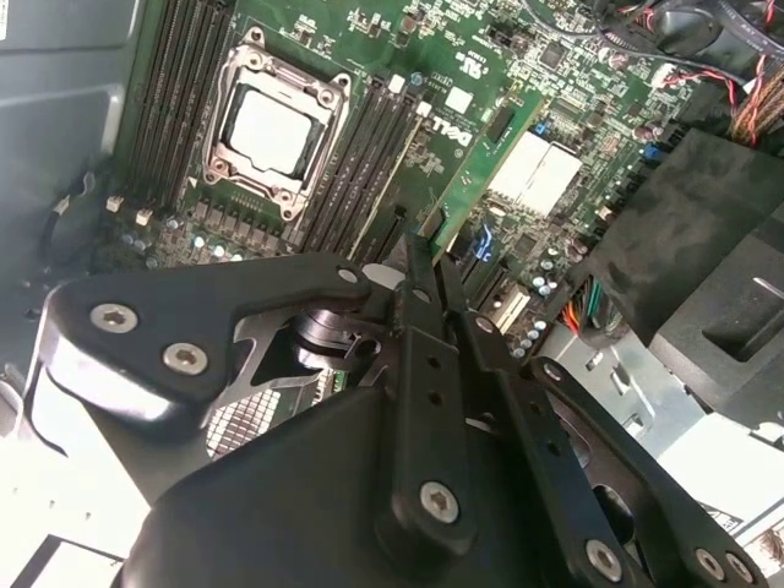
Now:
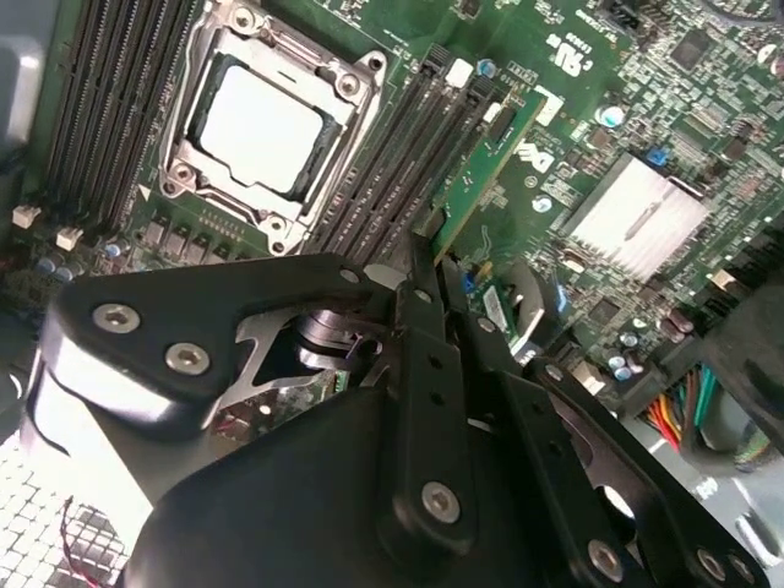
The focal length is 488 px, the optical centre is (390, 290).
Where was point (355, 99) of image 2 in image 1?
[332, 106]
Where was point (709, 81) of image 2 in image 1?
[569, 74]
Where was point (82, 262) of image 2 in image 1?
[150, 237]
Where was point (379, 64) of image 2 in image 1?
[346, 81]
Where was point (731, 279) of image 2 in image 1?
[609, 212]
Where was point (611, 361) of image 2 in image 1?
[535, 281]
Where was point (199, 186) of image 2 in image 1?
[230, 174]
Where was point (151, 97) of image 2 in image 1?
[196, 115]
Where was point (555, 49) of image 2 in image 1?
[462, 62]
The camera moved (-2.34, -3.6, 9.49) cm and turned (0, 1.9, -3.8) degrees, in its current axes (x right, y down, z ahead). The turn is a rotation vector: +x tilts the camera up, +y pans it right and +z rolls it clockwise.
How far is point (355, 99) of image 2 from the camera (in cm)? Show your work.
In image 1: (332, 106)
Lens distortion: small
Corrected for the turn = (332, 106) rotated by (0, -1.9, 3.8) degrees = (328, 101)
Disparity in x = 328 − 355 = -27 px
Pixels from centre = 328 − 390 = -62 px
Depth = (focal length × move right − pixels from centre × move ahead) ÷ disparity = (488 × (-2.34) − (-62) × 9.49) ÷ (-27) = (-1141.92 − (-588.38)) ÷ (-27) = -553.54 ÷ (-27) = 20.5 cm
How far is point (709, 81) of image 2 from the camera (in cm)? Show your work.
In image 1: (569, 74)
Lens distortion: small
Corrected for the turn = (569, 74) rotated by (0, -1.9, 3.8) degrees = (565, 88)
Disparity in x = 565 − 709 = -144 px
Pixels from centre = 565 − 390 = 175 px
Depth = (focal length × move right − pixels from centre × move ahead) ÷ disparity = (488 × (-2.34) − 175 × 9.49) ÷ (-144) = (-1141.92 − 1660.75) ÷ (-144) = -2802.67 ÷ (-144) = 19.5 cm
